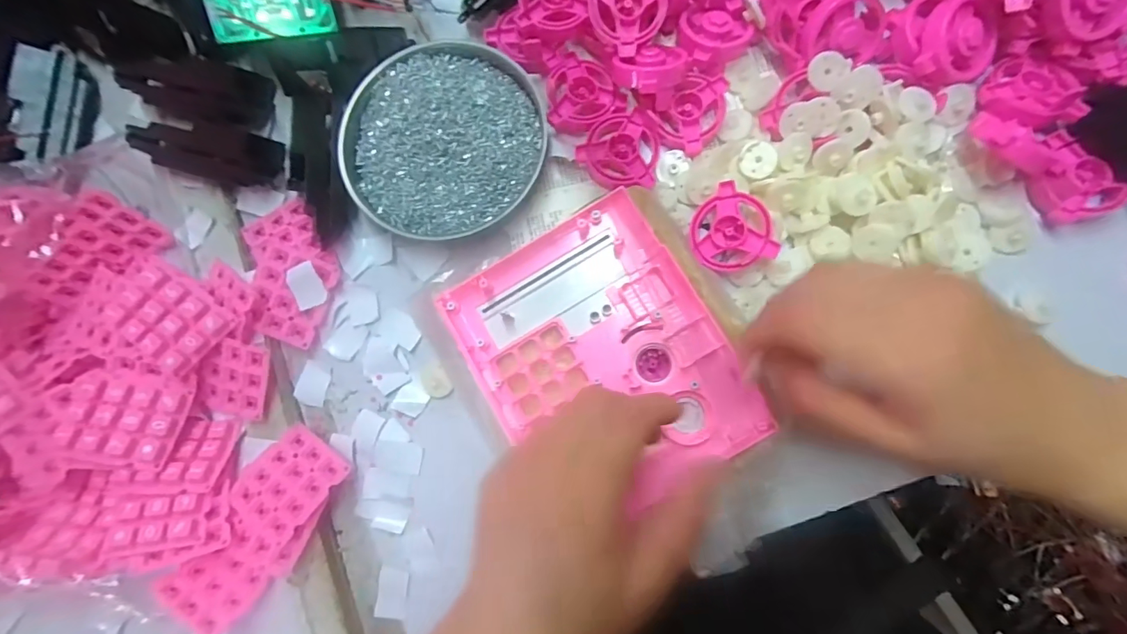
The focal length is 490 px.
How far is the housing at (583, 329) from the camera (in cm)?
28.6
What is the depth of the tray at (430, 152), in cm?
33.1
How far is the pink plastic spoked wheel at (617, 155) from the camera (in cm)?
32.2
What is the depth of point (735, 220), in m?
0.30
